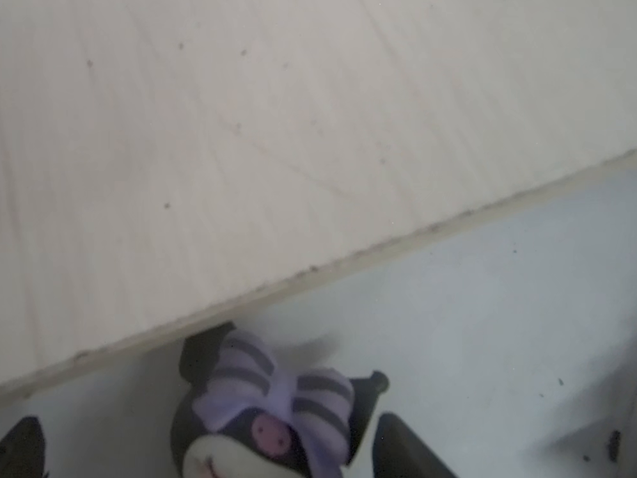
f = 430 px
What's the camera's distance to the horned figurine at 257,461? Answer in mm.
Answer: 85
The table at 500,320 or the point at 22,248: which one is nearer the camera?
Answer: point at 22,248
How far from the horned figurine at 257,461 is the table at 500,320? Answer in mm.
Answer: 91
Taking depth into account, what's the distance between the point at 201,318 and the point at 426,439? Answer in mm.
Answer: 92
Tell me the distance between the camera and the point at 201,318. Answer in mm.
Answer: 59
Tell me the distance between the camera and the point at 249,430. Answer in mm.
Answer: 86
